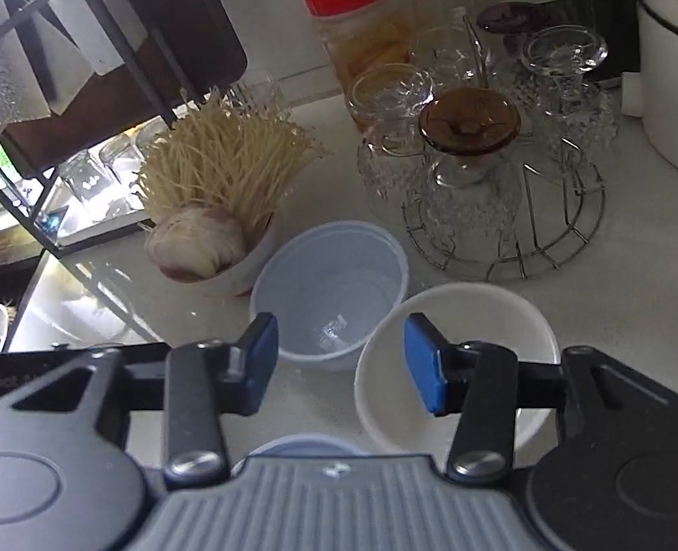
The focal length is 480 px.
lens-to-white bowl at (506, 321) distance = 290 millimetres
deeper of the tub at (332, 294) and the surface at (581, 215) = the tub at (332, 294)
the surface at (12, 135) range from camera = 525 millimetres
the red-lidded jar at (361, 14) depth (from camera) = 398 millimetres
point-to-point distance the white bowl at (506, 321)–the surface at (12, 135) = 629 millimetres
